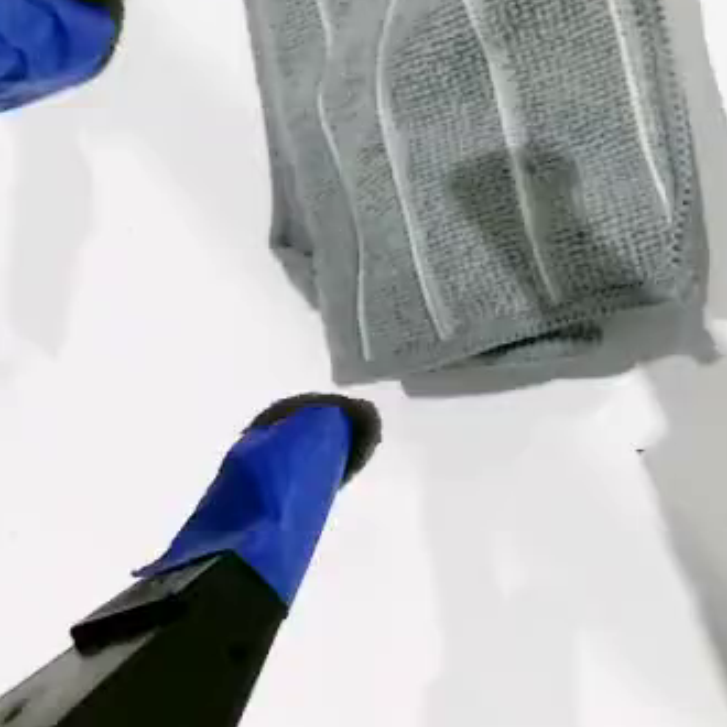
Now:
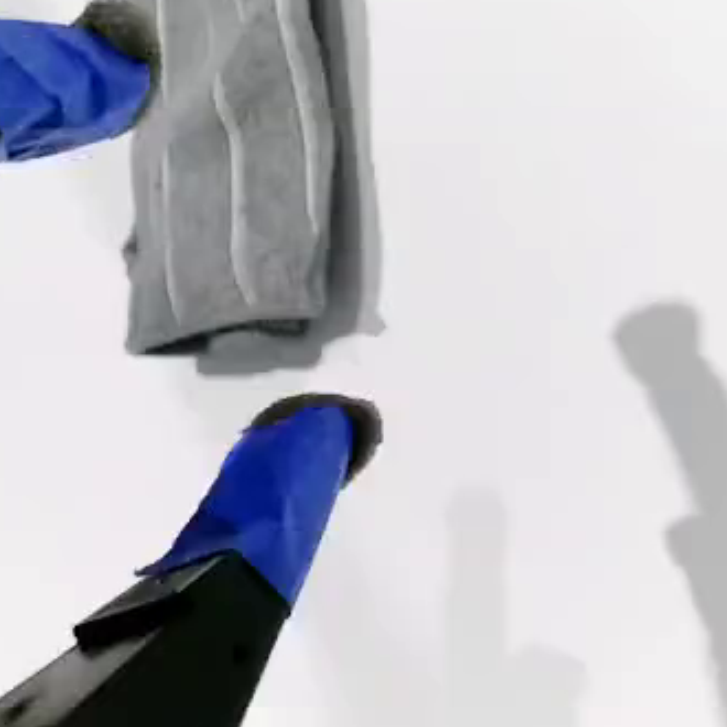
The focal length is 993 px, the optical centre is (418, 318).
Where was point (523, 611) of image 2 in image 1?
out of view
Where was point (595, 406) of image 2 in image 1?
out of view
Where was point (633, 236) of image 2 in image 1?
out of view
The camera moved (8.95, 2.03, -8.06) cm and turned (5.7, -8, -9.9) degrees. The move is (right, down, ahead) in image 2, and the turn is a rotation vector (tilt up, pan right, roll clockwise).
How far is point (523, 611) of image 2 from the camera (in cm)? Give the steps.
Same point in image 1: out of view, so can't triangulate
Estimated depth ≈ 22.0 cm
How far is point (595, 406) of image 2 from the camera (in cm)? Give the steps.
Same point in image 1: out of view, so can't triangulate
Estimated depth ≈ 20.6 cm
